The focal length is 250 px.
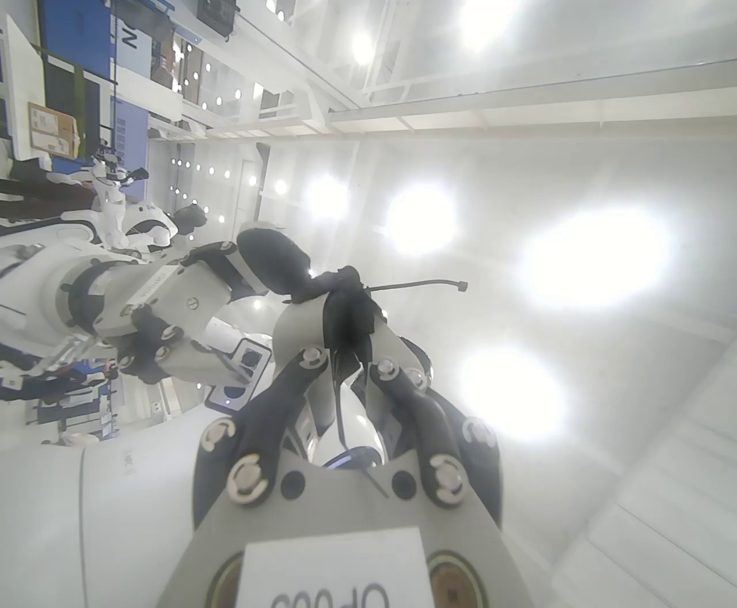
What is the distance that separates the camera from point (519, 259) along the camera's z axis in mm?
2288

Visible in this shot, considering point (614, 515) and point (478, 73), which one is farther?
point (478, 73)

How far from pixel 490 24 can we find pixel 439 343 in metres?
3.13

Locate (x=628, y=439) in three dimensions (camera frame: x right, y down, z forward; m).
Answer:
(1.931, 0.969, 1.807)

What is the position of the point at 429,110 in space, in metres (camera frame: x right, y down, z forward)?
(0.620, -1.577, 2.112)

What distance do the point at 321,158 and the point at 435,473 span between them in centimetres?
466.2

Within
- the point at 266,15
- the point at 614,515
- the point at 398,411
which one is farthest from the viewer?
the point at 266,15

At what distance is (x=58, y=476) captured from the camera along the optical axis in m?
0.28

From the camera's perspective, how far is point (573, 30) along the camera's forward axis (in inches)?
81.57

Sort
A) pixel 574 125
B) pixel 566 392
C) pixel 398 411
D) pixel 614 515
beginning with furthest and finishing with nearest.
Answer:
pixel 566 392 > pixel 574 125 > pixel 614 515 > pixel 398 411

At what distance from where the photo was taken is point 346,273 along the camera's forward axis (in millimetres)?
137

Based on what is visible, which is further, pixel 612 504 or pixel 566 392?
pixel 566 392

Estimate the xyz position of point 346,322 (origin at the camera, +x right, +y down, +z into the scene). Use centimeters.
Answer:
(-0.4, 1.0, 12.8)

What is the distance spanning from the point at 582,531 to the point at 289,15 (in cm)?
727.7

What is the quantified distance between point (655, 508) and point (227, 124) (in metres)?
7.39

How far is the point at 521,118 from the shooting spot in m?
1.84

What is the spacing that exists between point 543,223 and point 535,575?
9.479 ft

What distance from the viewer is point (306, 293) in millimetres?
134

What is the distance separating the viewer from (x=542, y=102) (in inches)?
63.71

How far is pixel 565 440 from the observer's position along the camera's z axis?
80.52 inches

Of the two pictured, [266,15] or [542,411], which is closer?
[542,411]

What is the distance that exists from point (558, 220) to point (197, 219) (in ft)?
10.31

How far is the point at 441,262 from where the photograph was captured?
286.1 centimetres
